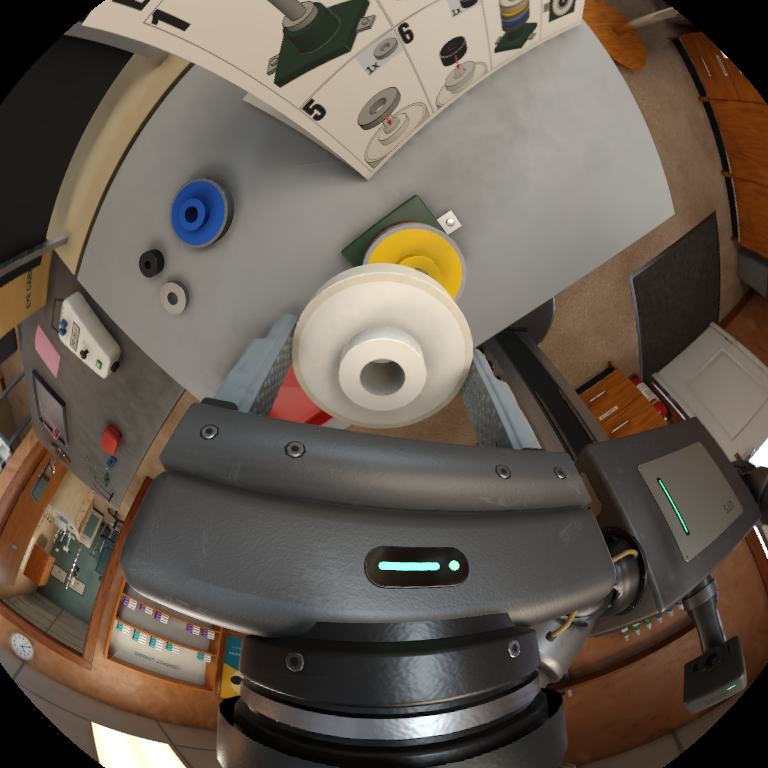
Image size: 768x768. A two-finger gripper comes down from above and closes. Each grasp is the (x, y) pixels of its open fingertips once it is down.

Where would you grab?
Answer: [[155, 294], [198, 299]]

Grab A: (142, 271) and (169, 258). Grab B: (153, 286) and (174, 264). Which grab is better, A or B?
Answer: A

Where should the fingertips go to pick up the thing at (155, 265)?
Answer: [[148, 243], [159, 280]]

